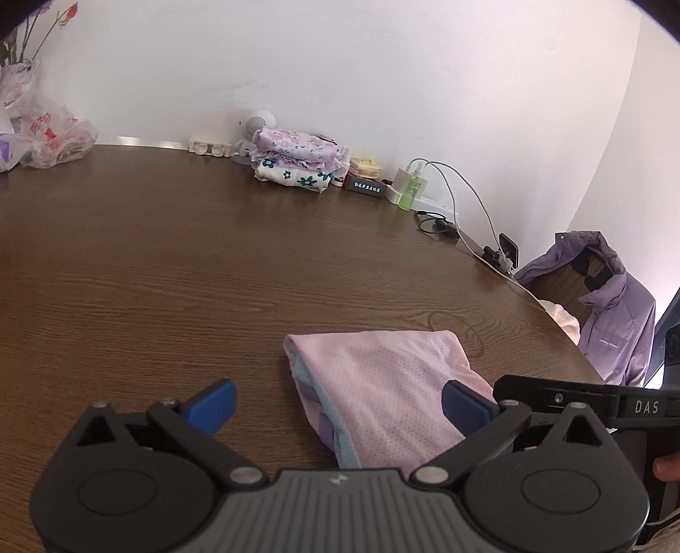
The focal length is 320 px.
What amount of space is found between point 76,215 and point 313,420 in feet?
1.230

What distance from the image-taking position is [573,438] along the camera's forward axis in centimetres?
6.8

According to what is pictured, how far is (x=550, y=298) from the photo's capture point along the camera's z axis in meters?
0.869

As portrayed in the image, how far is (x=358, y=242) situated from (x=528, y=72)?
2.874 ft

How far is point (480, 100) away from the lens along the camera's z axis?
711mm

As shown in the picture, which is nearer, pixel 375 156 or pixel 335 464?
pixel 335 464

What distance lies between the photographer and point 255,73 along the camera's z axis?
1.863ft

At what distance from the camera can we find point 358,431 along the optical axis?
177 millimetres

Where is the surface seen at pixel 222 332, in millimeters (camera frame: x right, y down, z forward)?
(-92, 19, 233)

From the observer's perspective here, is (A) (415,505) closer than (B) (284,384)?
Yes

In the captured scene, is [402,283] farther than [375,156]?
No

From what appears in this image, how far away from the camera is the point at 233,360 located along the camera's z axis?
21.6 centimetres

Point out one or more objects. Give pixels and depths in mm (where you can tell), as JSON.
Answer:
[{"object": "purple jacket", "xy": [612, 306]}, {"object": "green bottle", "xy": [410, 192], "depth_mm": 729}]

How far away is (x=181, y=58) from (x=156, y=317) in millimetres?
676

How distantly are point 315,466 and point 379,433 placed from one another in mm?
43

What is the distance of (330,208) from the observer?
0.561 m

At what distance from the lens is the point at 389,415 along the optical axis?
188 mm

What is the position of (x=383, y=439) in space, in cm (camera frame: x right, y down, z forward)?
(2.5, 7.8, 17.5)
